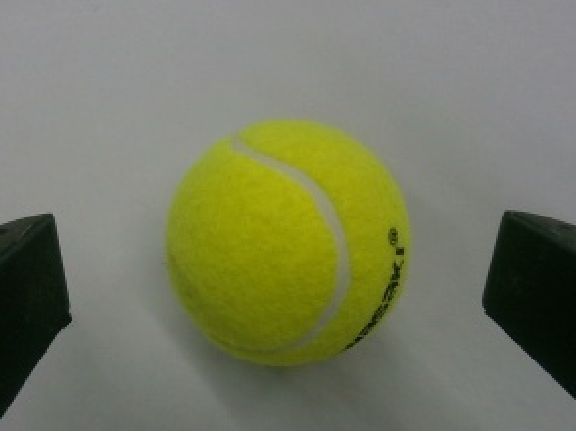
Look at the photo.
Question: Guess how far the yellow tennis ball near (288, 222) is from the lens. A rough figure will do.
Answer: Approx. 9 cm.

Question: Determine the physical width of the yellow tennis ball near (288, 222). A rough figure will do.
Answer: Approx. 6 cm.

